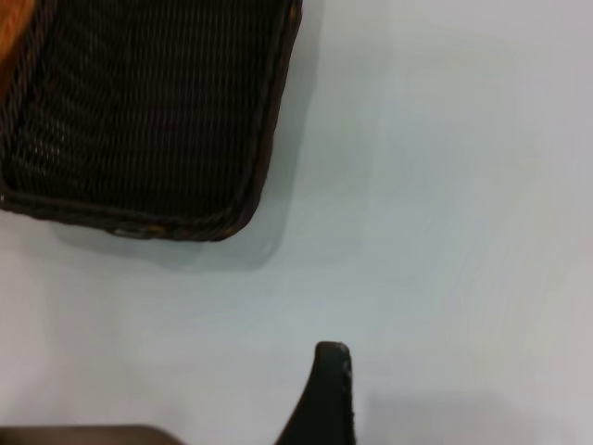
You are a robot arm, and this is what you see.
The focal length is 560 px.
- Estimate how far from the lens the spot at <466, 26> is. Measure in centimetres. Leave out the unit.
= 50.6
- Range to the spot at <360, 51>? Measure in centimetres. Leave out the unit.
= 50.7
- If you measured straight from the spot at <466, 26> to the spot at <527, 112> with a ruler, what would you get? Measure in centimetres. Leave out the unit.
= 9.7
- For this image, determine the depth of the spot at <342, 143>. Measure in centimetres. Leave out the unit.
= 48.3
- Estimate how far from the lens the spot at <340, 126> is. Measure in centimetres. Leave out the unit.
= 48.7
- Depth of the spot at <197, 380> from the viewer? Measure in centimetres. Leave out the unit.
= 43.7
- What's the distance from my viewpoint to the spot at <527, 112>? Measure in centimetres. Leave out the unit.
= 47.7
